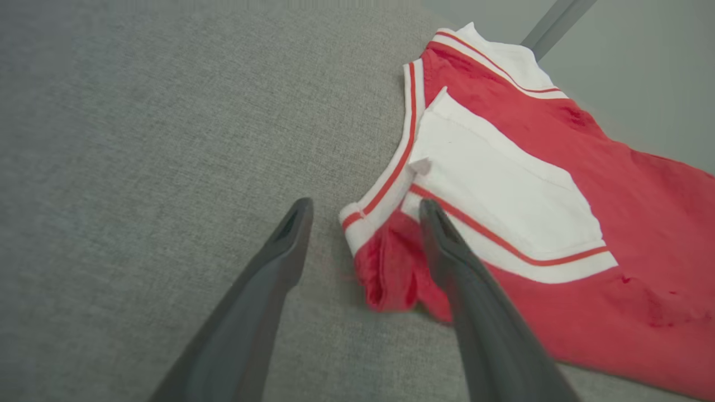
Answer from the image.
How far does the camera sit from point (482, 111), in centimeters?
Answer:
20.5 centimeters.
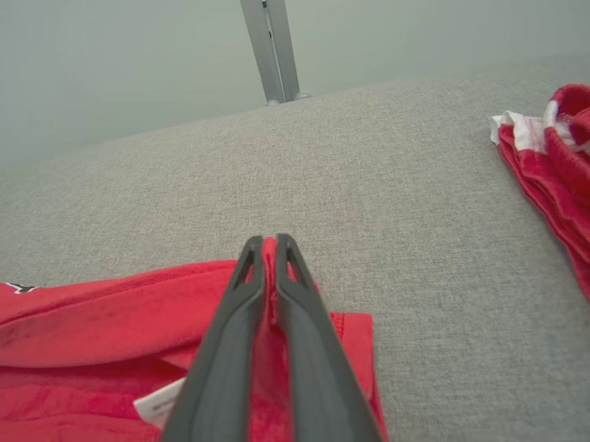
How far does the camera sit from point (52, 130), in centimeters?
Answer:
67.6 centimeters.
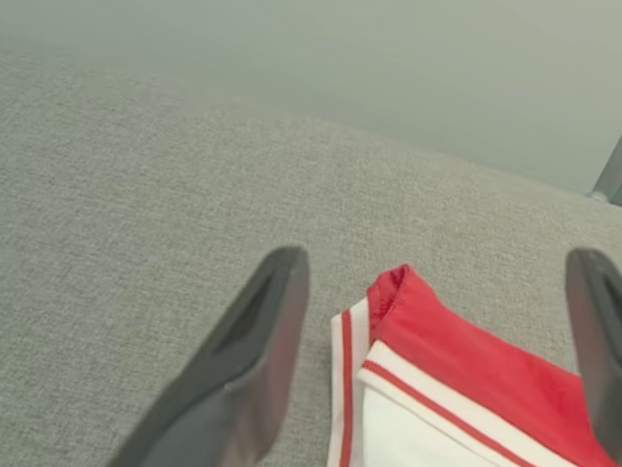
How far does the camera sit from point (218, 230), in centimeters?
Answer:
31.2 centimeters.
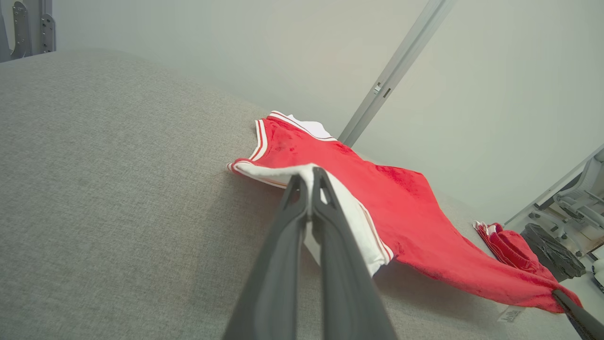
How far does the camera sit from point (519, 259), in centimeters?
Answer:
42.1 centimeters.
